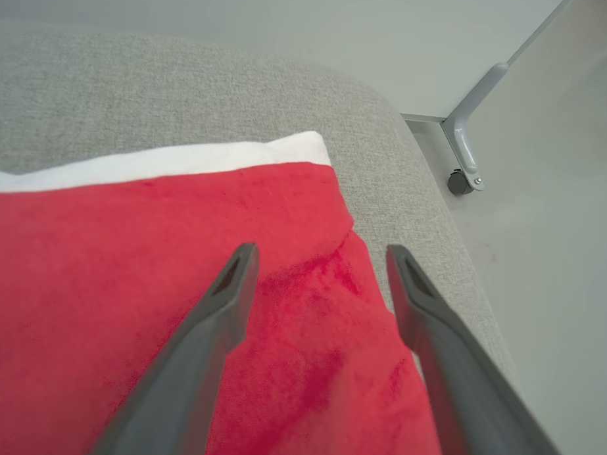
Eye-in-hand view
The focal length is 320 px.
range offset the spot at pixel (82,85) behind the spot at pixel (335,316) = 4 centimeters.
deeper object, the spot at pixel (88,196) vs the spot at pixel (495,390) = The spot at pixel (88,196).
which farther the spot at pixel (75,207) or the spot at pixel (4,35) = The spot at pixel (4,35).
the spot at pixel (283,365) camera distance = 13 centimeters.
